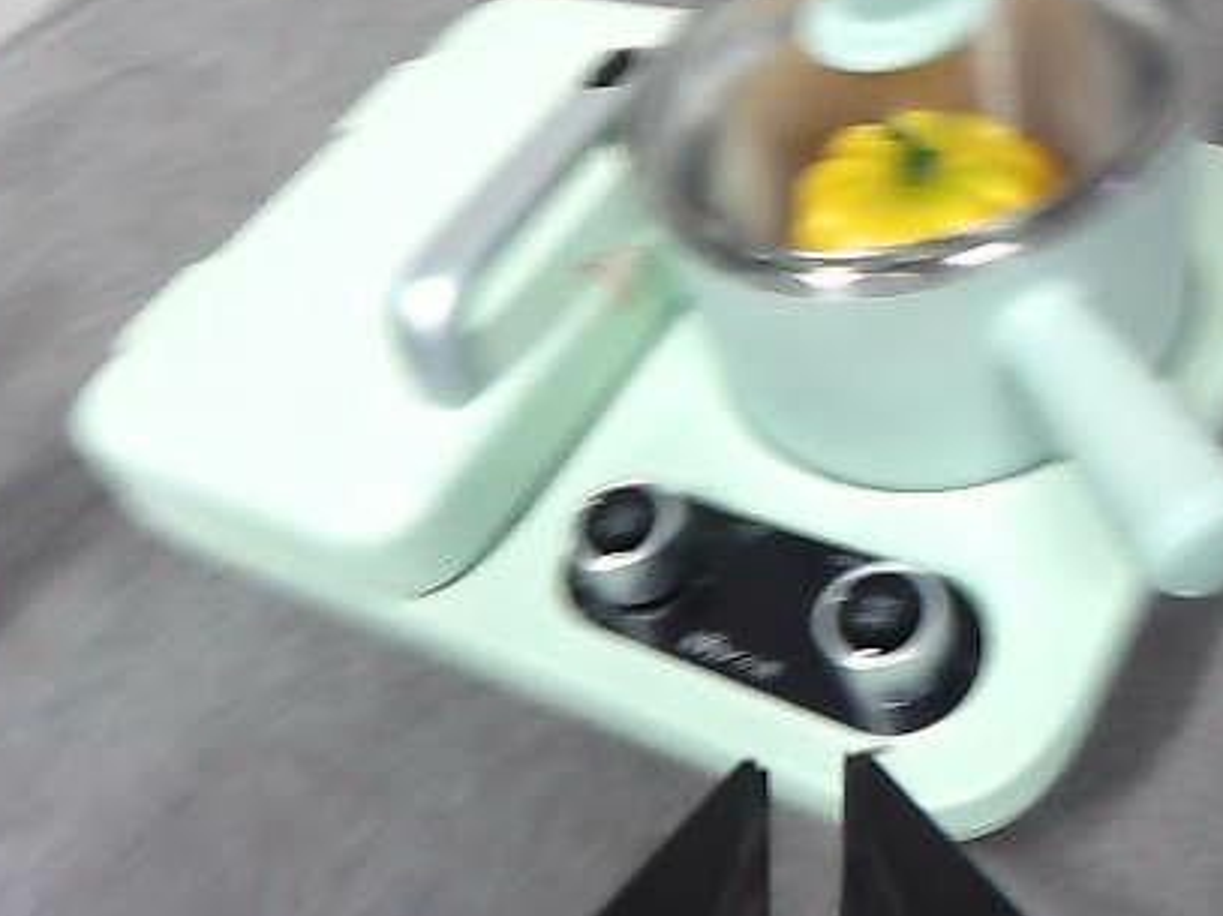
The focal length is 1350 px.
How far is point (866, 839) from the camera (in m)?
0.104
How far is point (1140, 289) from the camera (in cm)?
35.8
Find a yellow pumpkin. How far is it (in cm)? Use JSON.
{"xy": [911, 175], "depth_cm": 39.6}
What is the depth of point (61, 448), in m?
0.589
